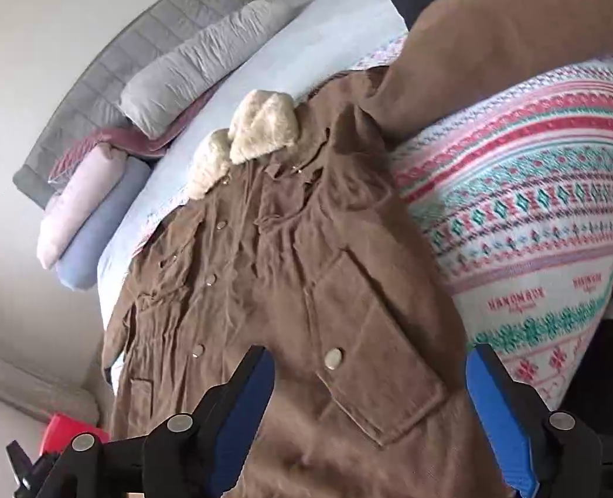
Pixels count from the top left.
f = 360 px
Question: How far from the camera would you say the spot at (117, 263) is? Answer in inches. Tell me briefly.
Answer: The camera sees the spot at (117, 263) at a depth of 43.3 in.

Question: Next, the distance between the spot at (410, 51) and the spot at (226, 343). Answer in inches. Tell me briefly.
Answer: The distance of the spot at (410, 51) from the spot at (226, 343) is about 15.0 in.

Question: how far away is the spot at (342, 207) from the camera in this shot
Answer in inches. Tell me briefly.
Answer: Looking through the camera, the spot at (342, 207) is about 12.5 in away.

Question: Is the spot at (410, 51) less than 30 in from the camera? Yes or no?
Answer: yes

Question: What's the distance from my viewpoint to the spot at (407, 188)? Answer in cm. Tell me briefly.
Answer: The spot at (407, 188) has a depth from the camera of 34.6 cm.

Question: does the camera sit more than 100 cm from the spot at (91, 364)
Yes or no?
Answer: yes

